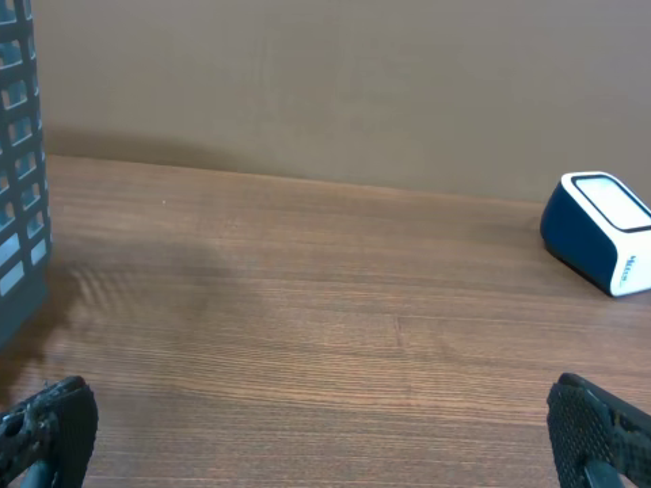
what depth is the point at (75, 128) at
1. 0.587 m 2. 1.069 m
1
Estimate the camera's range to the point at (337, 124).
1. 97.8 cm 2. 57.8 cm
2
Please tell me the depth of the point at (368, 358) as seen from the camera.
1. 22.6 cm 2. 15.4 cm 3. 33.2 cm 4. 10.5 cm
3
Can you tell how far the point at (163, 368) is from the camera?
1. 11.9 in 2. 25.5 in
1
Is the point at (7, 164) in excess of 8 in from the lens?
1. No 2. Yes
2
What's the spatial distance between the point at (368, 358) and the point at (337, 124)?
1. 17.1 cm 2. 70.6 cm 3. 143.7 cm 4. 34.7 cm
4
